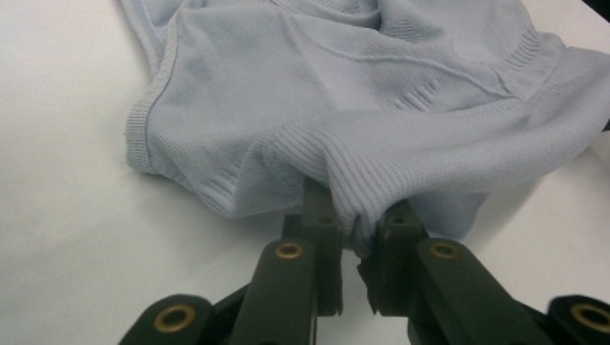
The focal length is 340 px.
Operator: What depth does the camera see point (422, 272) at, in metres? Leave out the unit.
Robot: 0.068
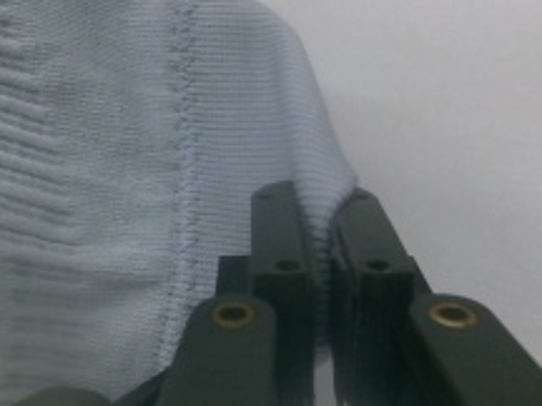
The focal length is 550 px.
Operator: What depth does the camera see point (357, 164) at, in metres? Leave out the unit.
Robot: 0.183
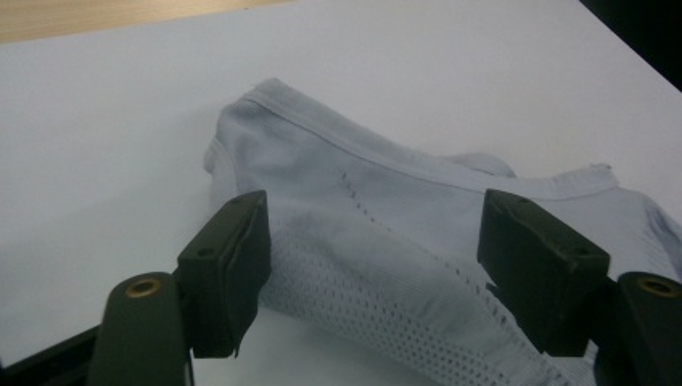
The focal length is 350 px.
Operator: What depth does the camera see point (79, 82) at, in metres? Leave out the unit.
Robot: 0.201
